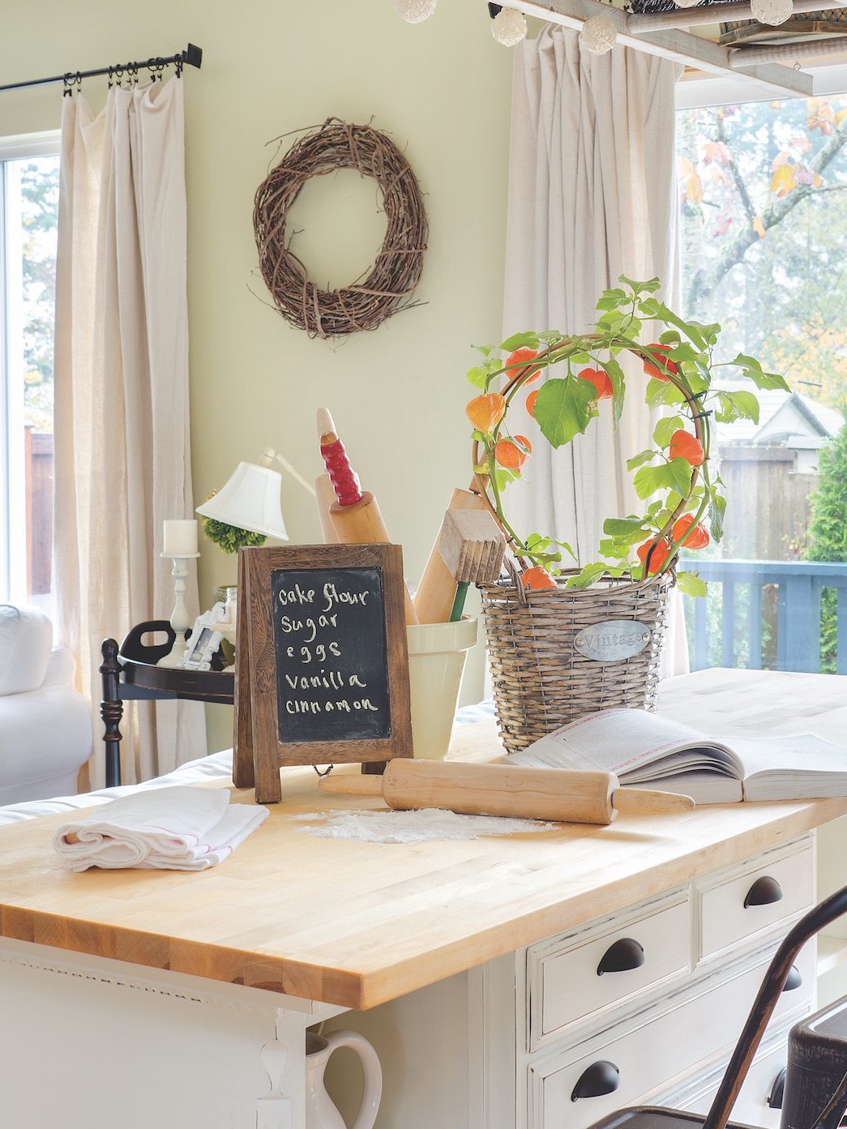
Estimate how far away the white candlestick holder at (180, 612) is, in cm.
394.9
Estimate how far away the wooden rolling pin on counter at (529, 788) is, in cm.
156.5
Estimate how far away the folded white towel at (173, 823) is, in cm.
138.3
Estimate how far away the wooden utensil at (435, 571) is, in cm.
179.5
